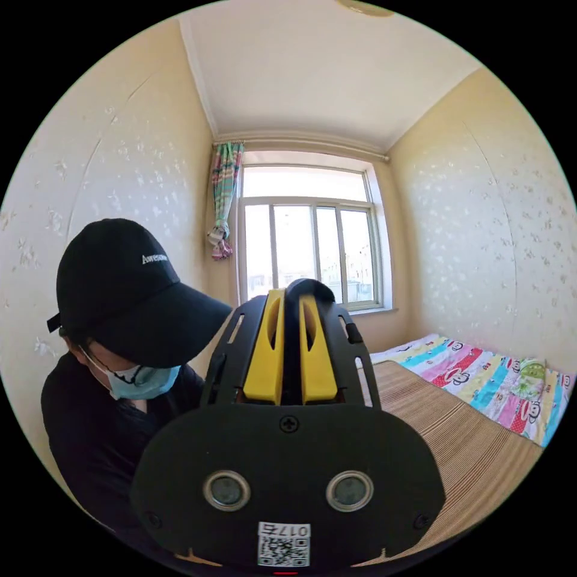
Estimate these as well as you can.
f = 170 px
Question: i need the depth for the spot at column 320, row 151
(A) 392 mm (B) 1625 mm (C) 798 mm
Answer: B

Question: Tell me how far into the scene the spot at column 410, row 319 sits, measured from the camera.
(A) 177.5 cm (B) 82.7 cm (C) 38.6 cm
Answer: A

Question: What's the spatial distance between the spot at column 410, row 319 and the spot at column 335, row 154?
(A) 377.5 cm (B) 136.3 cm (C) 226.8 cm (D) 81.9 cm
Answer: C

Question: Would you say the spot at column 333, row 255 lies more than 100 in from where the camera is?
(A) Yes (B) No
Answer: B

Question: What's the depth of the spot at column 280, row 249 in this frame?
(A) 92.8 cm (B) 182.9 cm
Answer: B

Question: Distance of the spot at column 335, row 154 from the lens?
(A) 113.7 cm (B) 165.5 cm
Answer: B

